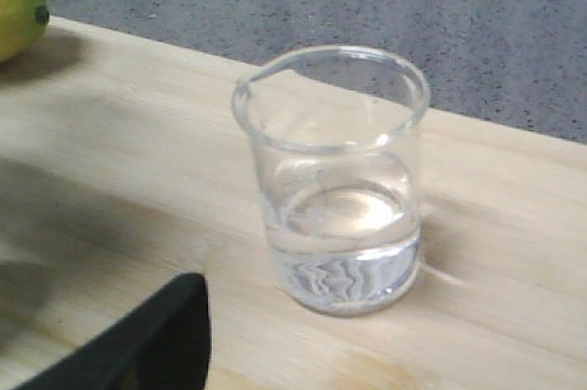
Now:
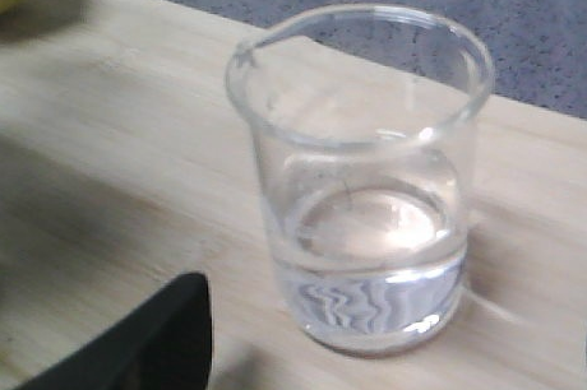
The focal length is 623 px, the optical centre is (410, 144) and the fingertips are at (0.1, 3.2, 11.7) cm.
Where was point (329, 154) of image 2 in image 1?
[311, 158]
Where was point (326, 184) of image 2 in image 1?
[307, 185]
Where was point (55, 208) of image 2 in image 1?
[80, 219]
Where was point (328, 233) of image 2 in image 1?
[313, 219]
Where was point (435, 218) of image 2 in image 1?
[394, 207]
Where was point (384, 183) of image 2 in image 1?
[352, 183]
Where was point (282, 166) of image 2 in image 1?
[275, 171]
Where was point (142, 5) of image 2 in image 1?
[133, 45]
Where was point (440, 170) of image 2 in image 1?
[396, 170]
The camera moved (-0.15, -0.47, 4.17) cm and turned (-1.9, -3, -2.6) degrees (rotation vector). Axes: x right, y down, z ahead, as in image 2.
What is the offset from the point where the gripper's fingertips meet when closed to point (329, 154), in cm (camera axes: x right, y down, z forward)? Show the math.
Same point in image 1: (311, 158)
Lens distortion: small, but the shift is too small to rely on once the turn is undone
Depth ≈ 12.4 cm
Right of the camera = (x − centre x) × depth ÷ focal length = (329 − 410) × 12.4 ÷ 623 = -1.6 cm
Down from the camera = (y − centre y) × depth ÷ focal length = (154 − 144) × 12.4 ÷ 623 = 0.2 cm
Offset = (right, down, depth) − fingertips = (-1.6, 0.2, 12.4) − (0.1, 3.2, 11.7) = (-1.7, -3.0, 0.7) cm
Between the fingers? no
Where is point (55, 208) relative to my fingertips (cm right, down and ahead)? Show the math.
Same point in image 1: (80, 219)
Lens distortion: small
With the camera's turn undone = (80, 219) rotated by (1.9, 3, 2.6) degrees = (119, 183)
Disparity in x = 119 − 55 = 64 px
Pixels from centre = 119 − 410 = -291 px
Depth = (focal length × move right − pixels from centre × move ahead) ÷ disparity = (623 × (-0.15) − (-291) × 4.17) ÷ 64 = (-93.45 − (-1213.47)) ÷ 64 = 1120.02 ÷ 64 = 17.5 cm
Right of the camera = (x − centre x) × depth ÷ focal length = (55 − 410) × 17.5 ÷ 623 = -10.0 cm
Down from the camera = (y − centre y) × depth ÷ focal length = (208 − 144) × 17.5 ÷ 623 = 1.8 cm
Offset = (right, down, depth) − fingertips = (-10.0, 1.8, 17.5) − (0.1, 3.2, 11.7) = (-10.1, -1.4, 5.8) cm
Between the fingers? no
